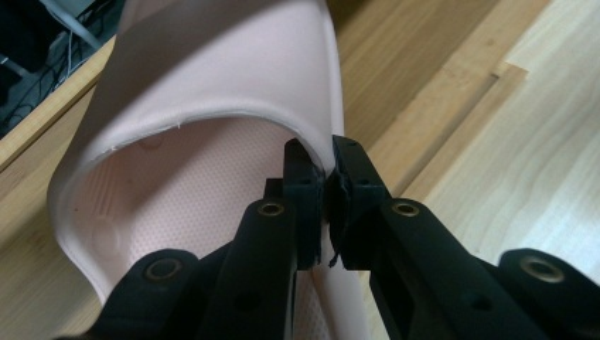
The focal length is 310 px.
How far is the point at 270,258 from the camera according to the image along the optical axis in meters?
0.063

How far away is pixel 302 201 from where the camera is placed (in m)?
0.087

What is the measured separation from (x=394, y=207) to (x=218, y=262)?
0.149 feet

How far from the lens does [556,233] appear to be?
28.1cm

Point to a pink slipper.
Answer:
(234, 85)

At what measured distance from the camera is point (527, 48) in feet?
1.163

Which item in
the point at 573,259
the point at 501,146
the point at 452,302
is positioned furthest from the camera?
the point at 501,146

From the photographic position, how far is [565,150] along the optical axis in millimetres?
305

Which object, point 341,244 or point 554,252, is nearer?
point 341,244

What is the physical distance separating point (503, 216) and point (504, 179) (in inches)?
1.51

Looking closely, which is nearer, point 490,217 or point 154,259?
point 154,259

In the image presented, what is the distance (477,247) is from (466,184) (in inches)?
2.47

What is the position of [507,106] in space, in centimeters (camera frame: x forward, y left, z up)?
(33.5, -22.7, 7.0)

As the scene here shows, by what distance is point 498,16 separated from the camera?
155 mm

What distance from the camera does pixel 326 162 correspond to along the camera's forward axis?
0.318 feet

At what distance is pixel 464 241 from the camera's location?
0.295 metres

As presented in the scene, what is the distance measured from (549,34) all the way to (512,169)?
0.179 metres

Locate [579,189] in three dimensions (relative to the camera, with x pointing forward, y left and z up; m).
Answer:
(0.290, -0.265, -0.018)
